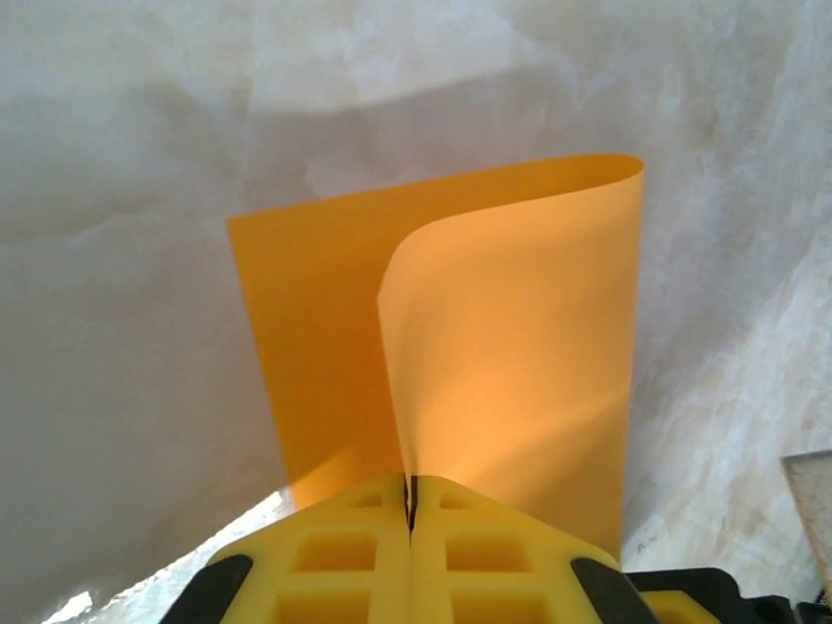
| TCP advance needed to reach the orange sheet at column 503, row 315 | 0.046 meters |
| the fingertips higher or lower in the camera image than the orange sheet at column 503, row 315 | lower |
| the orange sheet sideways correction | 0.023 meters right |
